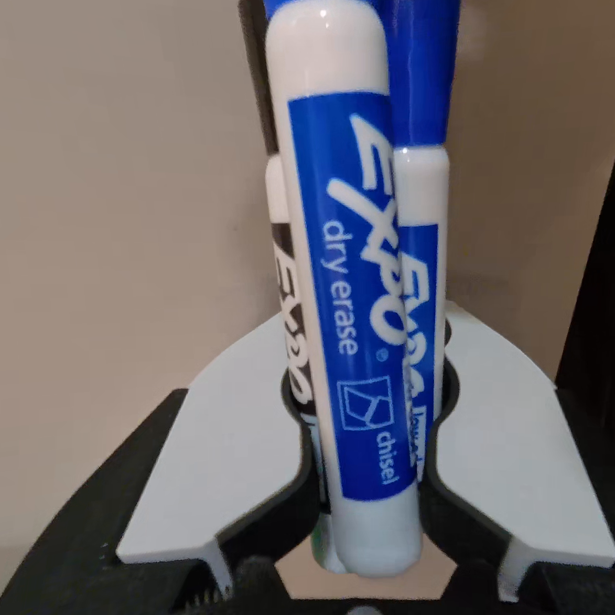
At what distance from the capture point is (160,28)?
131 mm

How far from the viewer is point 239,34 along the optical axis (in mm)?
130

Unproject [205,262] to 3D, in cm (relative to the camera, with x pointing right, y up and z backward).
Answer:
(-3.1, 1.3, -14.6)

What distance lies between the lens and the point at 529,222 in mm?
133

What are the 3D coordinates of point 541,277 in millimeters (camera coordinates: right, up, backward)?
(82, 10, -137)

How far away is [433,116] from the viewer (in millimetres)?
71

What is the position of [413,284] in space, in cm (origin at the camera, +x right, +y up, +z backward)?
(2.1, 0.4, -8.0)

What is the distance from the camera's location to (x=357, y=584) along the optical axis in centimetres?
17.6

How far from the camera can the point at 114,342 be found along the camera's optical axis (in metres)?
0.156

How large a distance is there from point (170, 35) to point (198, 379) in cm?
9.6

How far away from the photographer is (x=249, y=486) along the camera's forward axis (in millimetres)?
72

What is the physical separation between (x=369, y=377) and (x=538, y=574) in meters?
0.038

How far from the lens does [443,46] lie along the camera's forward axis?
68 millimetres

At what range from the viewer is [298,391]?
0.086m

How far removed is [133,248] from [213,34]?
6.6 cm
